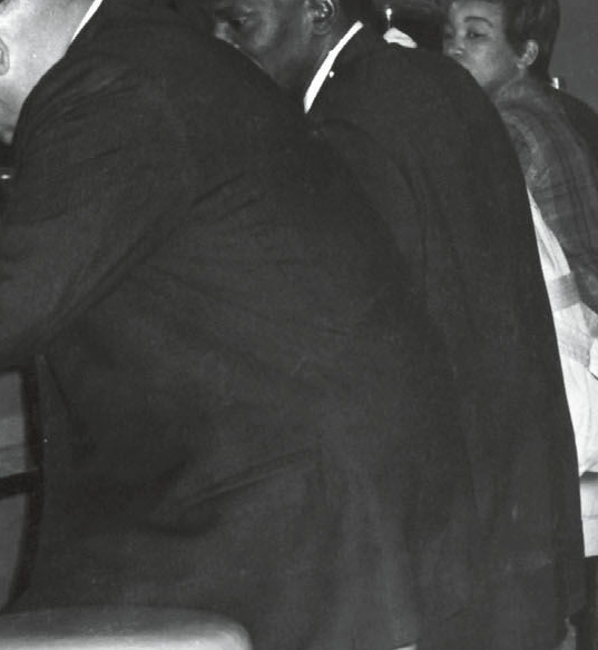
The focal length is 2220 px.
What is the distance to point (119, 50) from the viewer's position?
7.59 feet

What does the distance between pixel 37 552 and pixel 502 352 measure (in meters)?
0.77

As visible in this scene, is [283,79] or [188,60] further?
[283,79]

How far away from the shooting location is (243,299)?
234 centimetres

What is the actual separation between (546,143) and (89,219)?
67.0 inches

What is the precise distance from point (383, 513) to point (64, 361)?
0.38 meters

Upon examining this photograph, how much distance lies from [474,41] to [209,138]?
186cm

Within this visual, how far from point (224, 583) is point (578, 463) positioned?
1.26m

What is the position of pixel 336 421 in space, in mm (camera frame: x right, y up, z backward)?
(40, -102, -2368)

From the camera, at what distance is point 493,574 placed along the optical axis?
9.82 ft

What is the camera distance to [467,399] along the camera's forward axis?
2.99 m

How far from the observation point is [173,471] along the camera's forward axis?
237 centimetres

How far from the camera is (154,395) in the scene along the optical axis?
7.72 feet

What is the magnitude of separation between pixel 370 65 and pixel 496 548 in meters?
0.67

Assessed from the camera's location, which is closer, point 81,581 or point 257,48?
point 81,581

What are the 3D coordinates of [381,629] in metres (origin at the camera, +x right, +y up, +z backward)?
(0.09, -0.33, -2.41)

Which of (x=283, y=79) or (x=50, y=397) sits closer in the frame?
(x=50, y=397)

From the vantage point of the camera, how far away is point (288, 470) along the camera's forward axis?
236 cm

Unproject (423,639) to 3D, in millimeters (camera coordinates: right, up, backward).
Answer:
(137, -346, -2486)

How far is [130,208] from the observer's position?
2.26m

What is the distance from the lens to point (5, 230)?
2266 mm
